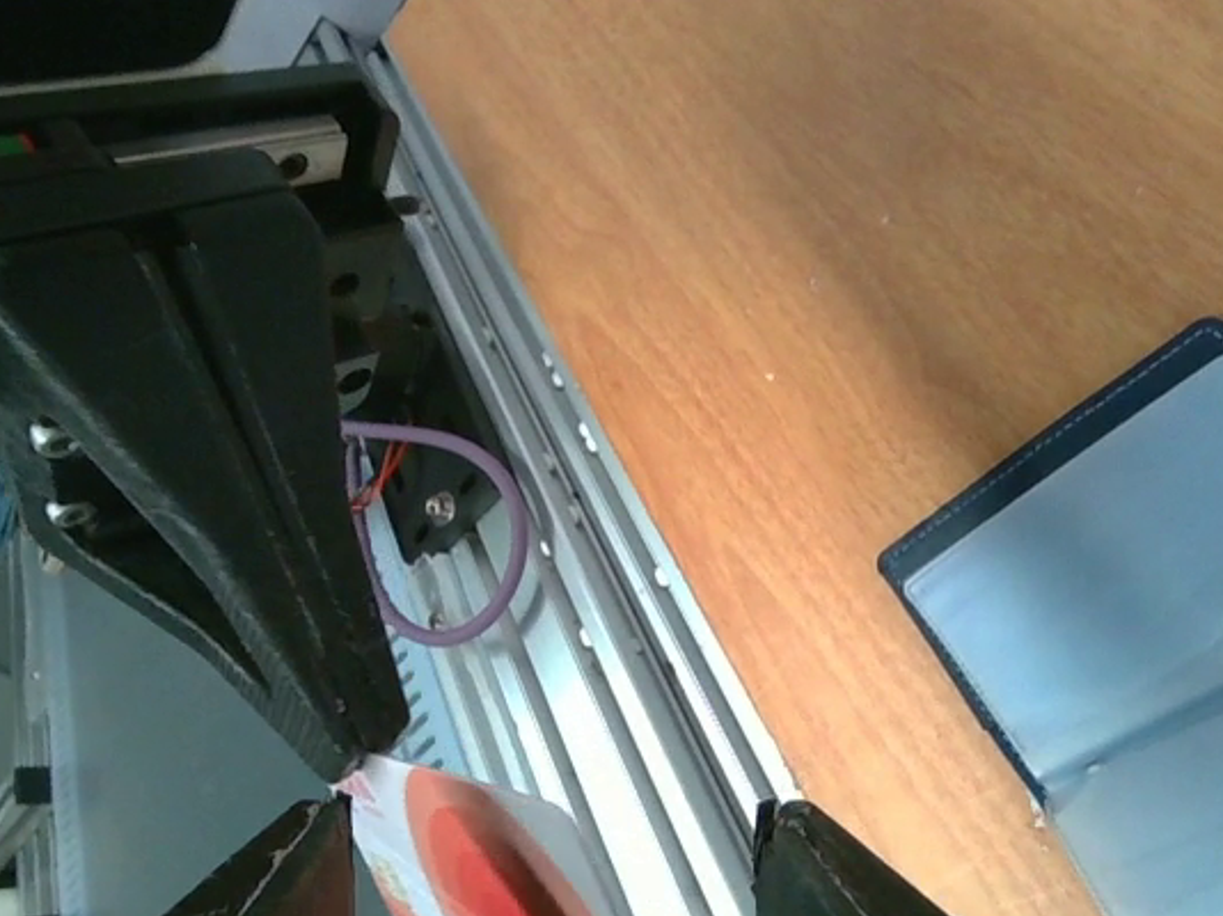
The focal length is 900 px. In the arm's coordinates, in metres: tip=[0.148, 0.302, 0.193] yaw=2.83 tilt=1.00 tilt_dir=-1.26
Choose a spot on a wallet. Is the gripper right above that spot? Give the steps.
Wallet: at (1095, 591)
Spot straight below the gripper: (553, 846)
Gap right in the picture: about 0.020 m
Gap up in the picture: about 0.054 m
Picture right, in the arm's axes = (cos(yaw), sin(yaw)) = (cos(2.83), sin(2.83)) = (-0.952, 0.307)
Picture up, in the arm's axes = (-sin(yaw), cos(yaw)) = (-0.307, -0.952)
Move = gap right * picture right + gap up * picture up = 0.020 * (-0.952, 0.307) + 0.054 * (-0.307, -0.952) = (-0.036, -0.045) m
Target = tip + move = (0.148, 0.302) + (-0.036, -0.045) = (0.112, 0.257) m
Length of the move = sqrt((-0.036)^2 + (-0.045)^2) = 0.058 m
Lined up (within 0.02 m)? 0.058 >= 0.02, so no
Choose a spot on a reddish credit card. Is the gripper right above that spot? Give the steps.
Reddish credit card: at (479, 866)
Spot straight below the gripper: (553, 846)
Gap right in the picture: about -0.012 m
Gap up in the picture: about -0.003 m
Picture right, in the arm's axes = (cos(yaw), sin(yaw)) = (cos(2.83), sin(2.83)) = (-0.952, 0.307)
Picture up, in the arm's axes = (-sin(yaw), cos(yaw)) = (-0.307, -0.952)
Move = gap right * picture right + gap up * picture up = -0.012 * (-0.952, 0.307) + (-0.003) * (-0.307, -0.952) = (0.012, -0.001) m
Target = tip + move = (0.148, 0.302) + (0.012, -0.001) = (0.160, 0.301) m
Length of the move = sqrt(0.012^2 + (-0.001)^2) = 0.012 m
Lined up (within 0.02 m)? 0.012 < 0.02, so yes
